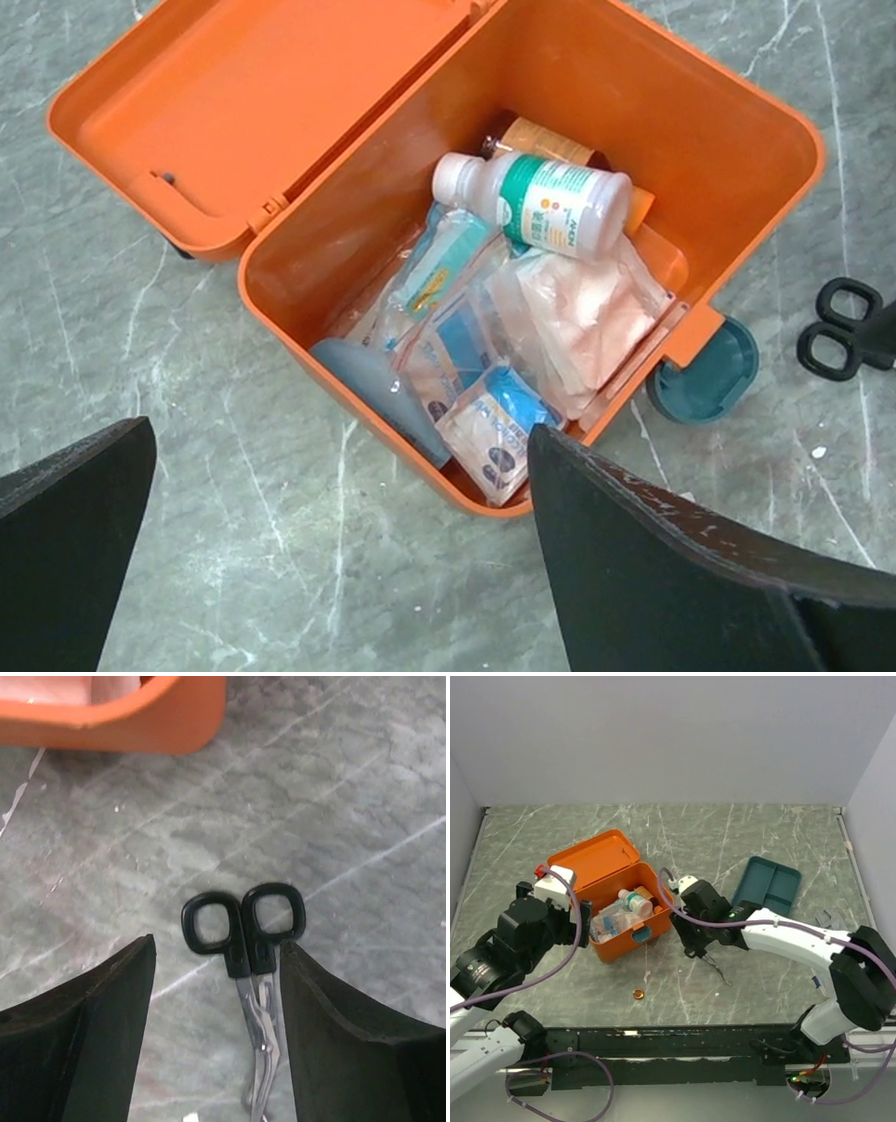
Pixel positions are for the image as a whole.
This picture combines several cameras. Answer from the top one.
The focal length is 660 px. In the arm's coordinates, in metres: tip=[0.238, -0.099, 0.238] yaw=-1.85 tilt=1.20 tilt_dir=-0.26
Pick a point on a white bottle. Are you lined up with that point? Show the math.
White bottle: pixel (552, 203)
Going straight down, the gripper lands at: (379, 514)
Error right in the image ≈ 0.088 m
Error up in the image ≈ 0.141 m
Image right, in the arm's axes = (cos(yaw), sin(yaw)) = (cos(-1.85), sin(-1.85)) = (-0.276, -0.961)
Image up, in the arm's axes = (-sin(yaw), cos(yaw)) = (0.961, -0.276)
Move = error right × image right + error up × image up = 0.088 × (-0.276, -0.961) + 0.141 × (0.961, -0.276) = (0.111, -0.123) m
New position = tip + move = (0.238, -0.099) + (0.111, -0.123) = (0.349, -0.222) m
Distance to move = √(0.111² + (-0.123)²) = 0.166 m
Lined up (within 0.02 m)? 0.166 ≥ 0.02, so no
